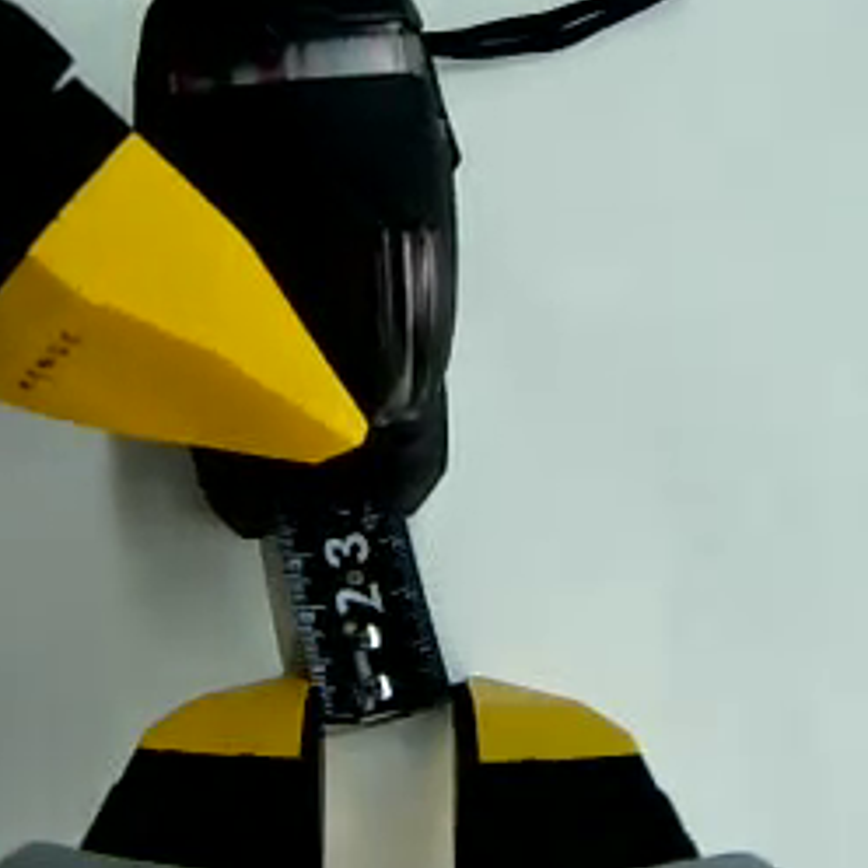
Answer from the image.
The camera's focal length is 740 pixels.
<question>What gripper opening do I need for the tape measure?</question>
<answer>~2.3 centimeters.</answer>
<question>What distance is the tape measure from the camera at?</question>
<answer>~12.6 centimeters.</answer>
